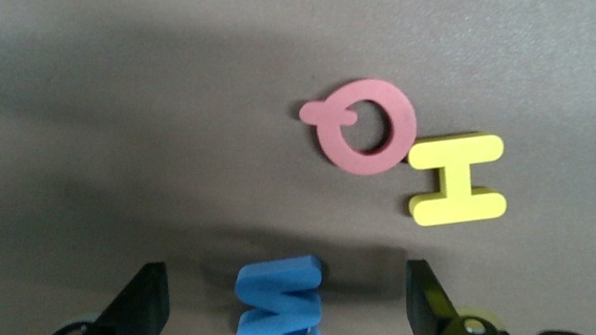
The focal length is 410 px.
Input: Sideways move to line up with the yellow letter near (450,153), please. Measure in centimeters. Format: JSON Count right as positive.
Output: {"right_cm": 5.7}
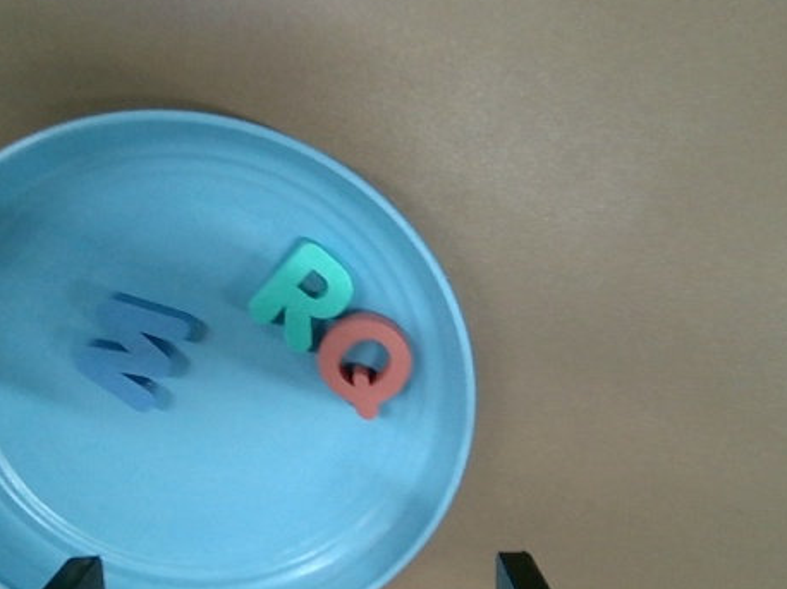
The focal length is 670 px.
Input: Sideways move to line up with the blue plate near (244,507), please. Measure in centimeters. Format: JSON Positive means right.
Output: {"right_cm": -2.7}
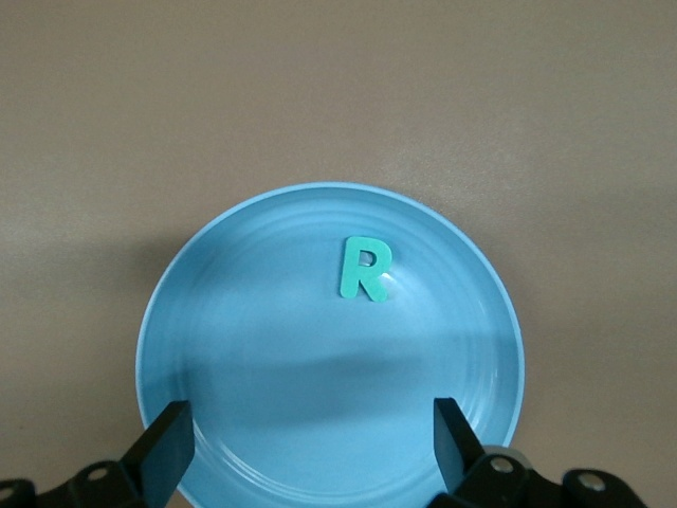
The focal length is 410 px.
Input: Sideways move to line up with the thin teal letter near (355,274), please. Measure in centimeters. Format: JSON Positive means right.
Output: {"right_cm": 1.9}
